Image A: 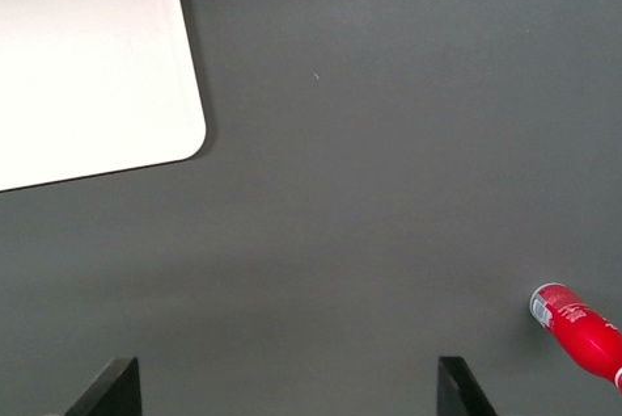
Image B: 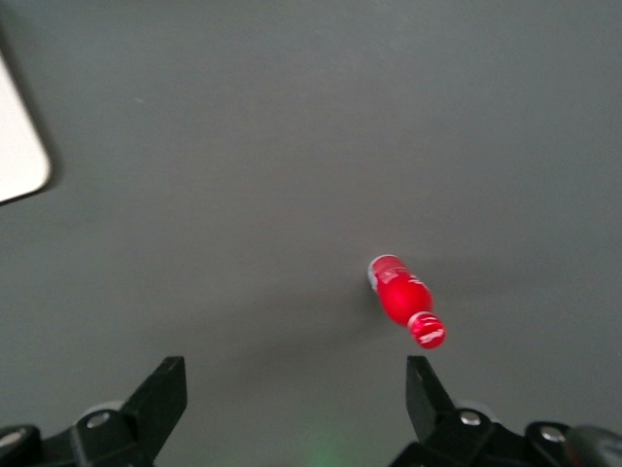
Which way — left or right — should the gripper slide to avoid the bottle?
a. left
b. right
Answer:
a.
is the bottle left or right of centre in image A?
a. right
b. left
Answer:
a.
